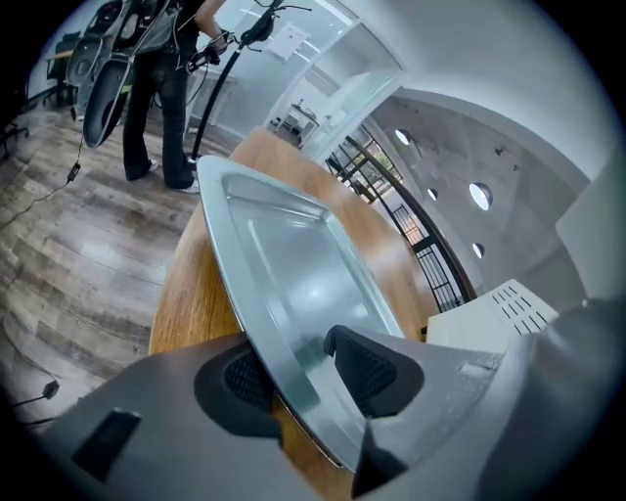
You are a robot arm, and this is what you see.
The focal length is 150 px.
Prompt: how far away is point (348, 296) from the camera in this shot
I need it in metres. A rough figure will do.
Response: About 0.19 meters

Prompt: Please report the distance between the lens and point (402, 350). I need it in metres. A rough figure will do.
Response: About 0.06 meters

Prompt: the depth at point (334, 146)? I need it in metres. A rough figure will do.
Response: About 2.10 meters

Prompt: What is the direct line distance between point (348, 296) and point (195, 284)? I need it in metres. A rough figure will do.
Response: About 0.17 meters

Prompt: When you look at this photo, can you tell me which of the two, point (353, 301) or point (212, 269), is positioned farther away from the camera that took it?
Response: Point (353, 301)

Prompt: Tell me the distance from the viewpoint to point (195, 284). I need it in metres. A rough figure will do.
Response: About 0.09 meters

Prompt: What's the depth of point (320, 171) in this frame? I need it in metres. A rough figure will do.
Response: About 0.40 meters

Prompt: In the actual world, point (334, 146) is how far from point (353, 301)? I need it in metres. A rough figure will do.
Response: About 2.64 meters

